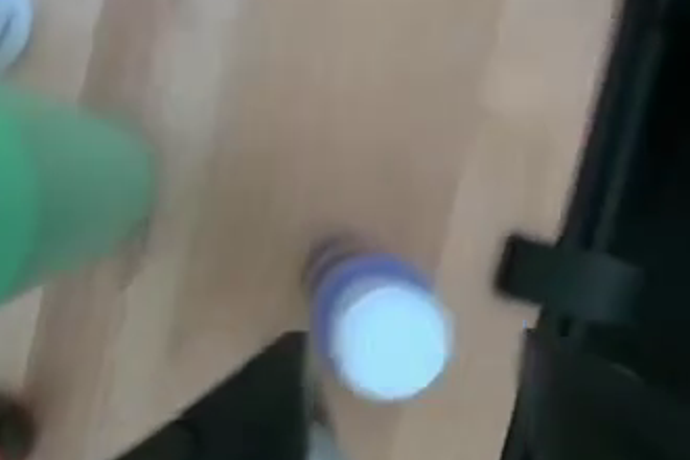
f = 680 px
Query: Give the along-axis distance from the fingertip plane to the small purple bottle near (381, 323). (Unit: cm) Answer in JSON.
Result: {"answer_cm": 4.3}
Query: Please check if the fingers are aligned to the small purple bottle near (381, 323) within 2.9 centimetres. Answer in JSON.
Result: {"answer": true}
